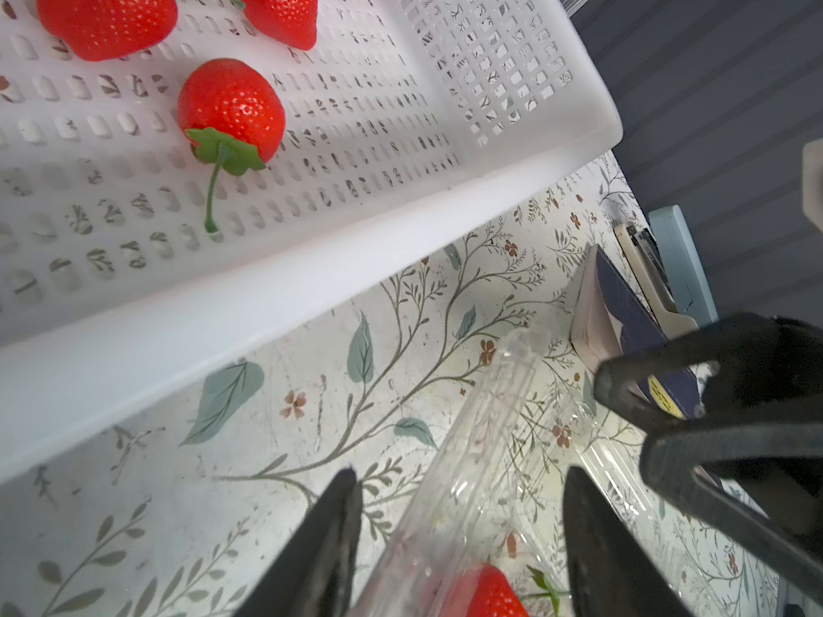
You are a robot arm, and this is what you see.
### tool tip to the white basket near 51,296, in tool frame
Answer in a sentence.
Your fingertips get to the white basket if you move the hand 128 millimetres to the left, 14 millimetres up and 51 millimetres forward.

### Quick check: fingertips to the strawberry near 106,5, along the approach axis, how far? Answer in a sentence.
Along where the gripper points, the separation between its tips and the strawberry near 106,5 is 102 millimetres.

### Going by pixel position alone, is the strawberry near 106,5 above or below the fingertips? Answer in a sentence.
In the photo, the strawberry near 106,5 is above the fingertips.

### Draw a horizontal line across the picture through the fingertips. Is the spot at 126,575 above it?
No.

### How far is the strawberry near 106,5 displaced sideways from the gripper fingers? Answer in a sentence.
To line the gripper up with the strawberry near 106,5, it needs to move 120 millimetres to the left.

